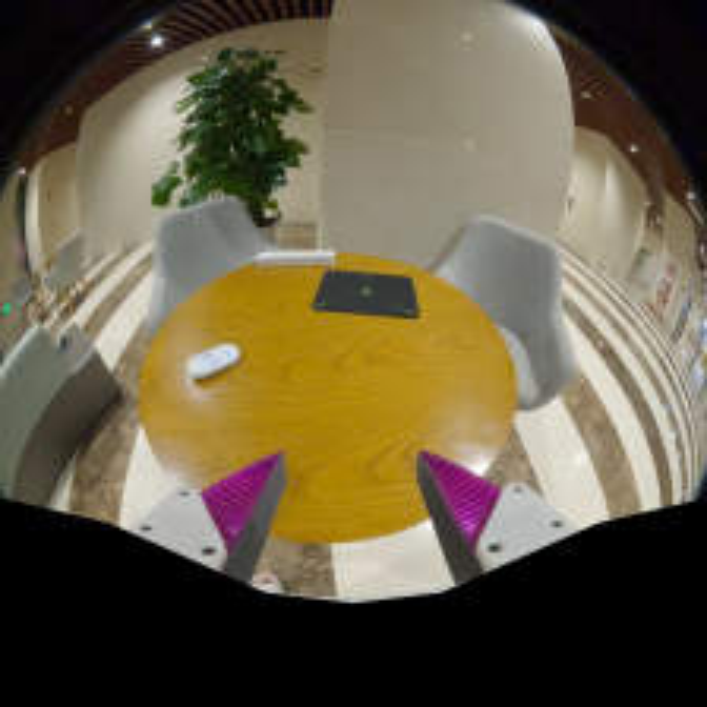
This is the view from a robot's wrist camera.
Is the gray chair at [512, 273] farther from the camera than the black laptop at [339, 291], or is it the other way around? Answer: gray chair
